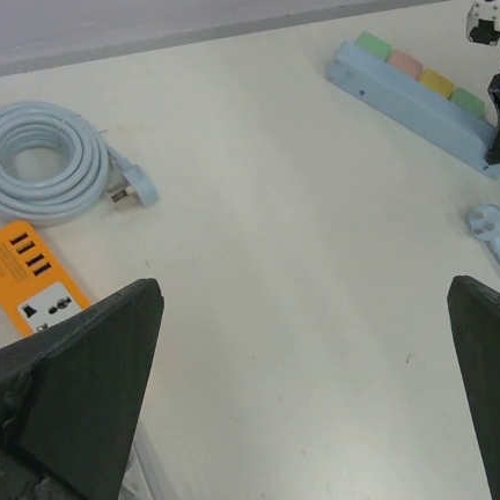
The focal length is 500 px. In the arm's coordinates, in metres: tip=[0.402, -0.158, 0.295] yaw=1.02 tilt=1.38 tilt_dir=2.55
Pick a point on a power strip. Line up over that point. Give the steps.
Power strip: at (22, 273)
Spot straight below the gripper: (228, 414)
Offset right in the image ≈ -0.161 m
Offset up in the image ≈ 0.089 m
Image right, in the arm's axes = (cos(yaw), sin(yaw)) = (cos(1.02), sin(1.02)) = (0.523, 0.852)
Image up, in the arm's axes = (-sin(yaw), cos(yaw)) = (-0.852, 0.523)
Move = offset right × image right + offset up × image up = -0.161 × (0.523, 0.852) + 0.089 × (-0.852, 0.523) = (-0.160, -0.091) m
Goal = tip + move = (0.402, -0.158) + (-0.160, -0.091) = (0.242, -0.249) m
Length of the move = √((-0.160)² + (-0.091)²) = 0.184 m
Lined up before moving (within 0.02 m)? 0.184 ≥ 0.02, so no
